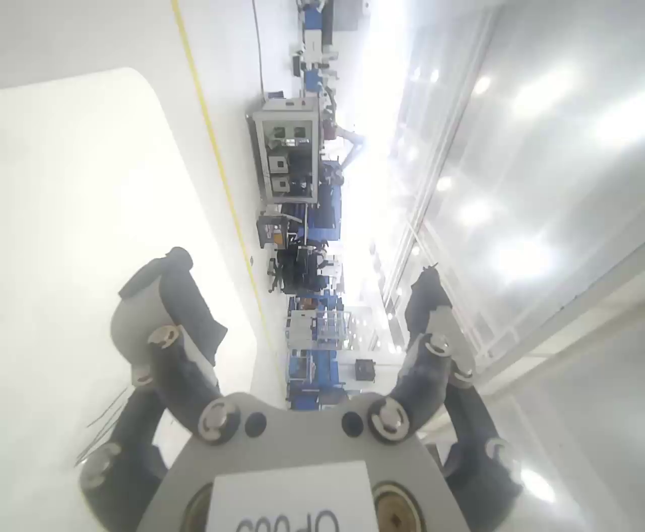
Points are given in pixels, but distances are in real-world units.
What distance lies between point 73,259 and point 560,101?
4.73 meters

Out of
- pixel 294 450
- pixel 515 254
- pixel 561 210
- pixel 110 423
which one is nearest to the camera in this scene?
pixel 294 450

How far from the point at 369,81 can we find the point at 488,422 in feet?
22.64

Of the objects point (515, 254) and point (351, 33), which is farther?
point (351, 33)

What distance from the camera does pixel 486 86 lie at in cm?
383.4

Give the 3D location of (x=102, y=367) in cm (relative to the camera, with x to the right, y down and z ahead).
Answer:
(-27.8, 13.7, 30.0)

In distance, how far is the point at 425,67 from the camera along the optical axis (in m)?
4.96

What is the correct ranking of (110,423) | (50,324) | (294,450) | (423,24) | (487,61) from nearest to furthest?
(294,450) < (50,324) < (110,423) < (487,61) < (423,24)

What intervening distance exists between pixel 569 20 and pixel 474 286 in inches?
144.42

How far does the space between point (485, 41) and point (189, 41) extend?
5.36 meters

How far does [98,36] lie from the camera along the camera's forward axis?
30.5 cm

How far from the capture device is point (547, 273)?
2.98m

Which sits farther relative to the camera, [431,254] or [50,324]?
[431,254]

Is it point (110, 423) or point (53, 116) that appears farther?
point (110, 423)

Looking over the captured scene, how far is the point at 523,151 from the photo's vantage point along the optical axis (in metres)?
3.29

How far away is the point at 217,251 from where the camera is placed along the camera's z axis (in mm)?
694

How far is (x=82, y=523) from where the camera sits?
271 mm

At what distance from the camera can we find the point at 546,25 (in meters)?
2.98

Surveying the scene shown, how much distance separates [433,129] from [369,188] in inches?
68.51

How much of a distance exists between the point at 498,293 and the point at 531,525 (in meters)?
2.97

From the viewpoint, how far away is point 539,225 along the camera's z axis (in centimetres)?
307.5

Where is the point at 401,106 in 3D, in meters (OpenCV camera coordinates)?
(2.284, -3.962, 5.644)

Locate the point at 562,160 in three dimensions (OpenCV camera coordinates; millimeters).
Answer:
(3163, -1303, 2817)
